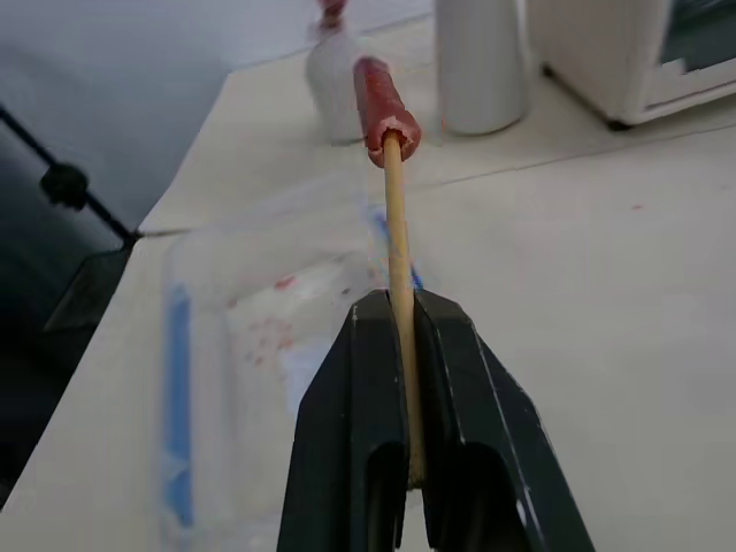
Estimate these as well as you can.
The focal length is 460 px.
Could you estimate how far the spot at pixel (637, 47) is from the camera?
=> About 295 mm.
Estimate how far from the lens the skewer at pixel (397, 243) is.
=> About 101 mm.
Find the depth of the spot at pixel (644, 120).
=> About 330 mm.
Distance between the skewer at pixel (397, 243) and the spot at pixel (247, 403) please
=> About 212 mm.
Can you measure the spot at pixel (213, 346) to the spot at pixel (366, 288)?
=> About 115 mm.
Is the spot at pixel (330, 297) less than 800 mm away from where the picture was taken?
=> Yes.
